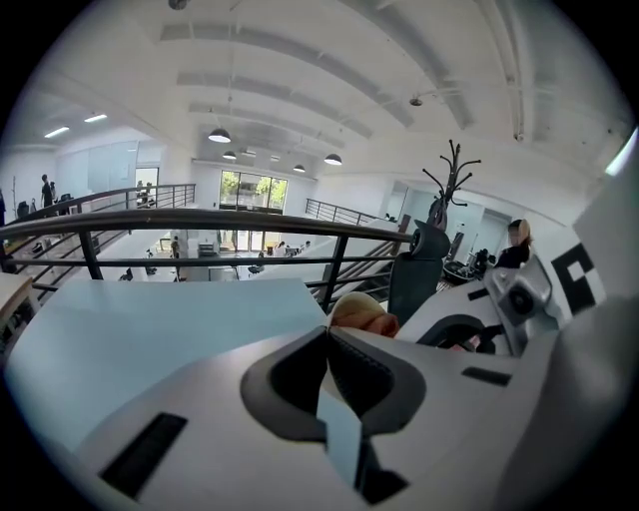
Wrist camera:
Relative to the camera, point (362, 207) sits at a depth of 16.2ft.
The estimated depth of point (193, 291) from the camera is 1.5ft.
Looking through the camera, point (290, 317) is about 1.6ft away.
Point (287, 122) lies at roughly 12.9ft from the camera.
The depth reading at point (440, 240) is 2.1ft.
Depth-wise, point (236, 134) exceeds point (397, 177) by 2.8ft.
